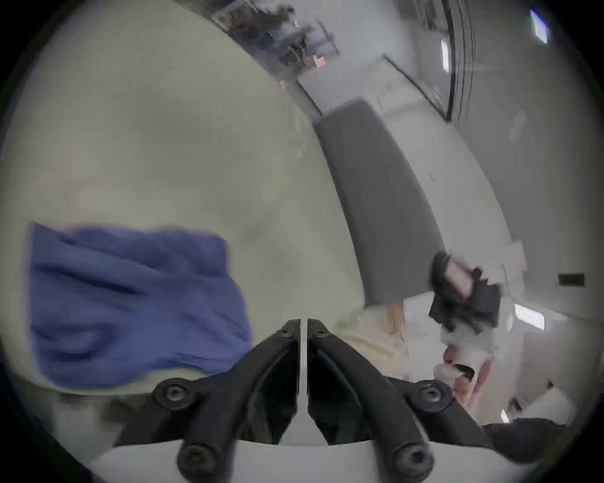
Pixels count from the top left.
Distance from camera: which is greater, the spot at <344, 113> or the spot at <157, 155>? The spot at <344, 113>
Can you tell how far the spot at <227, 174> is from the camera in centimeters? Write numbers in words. Thirty-three centimetres
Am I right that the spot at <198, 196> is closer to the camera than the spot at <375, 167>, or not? Yes
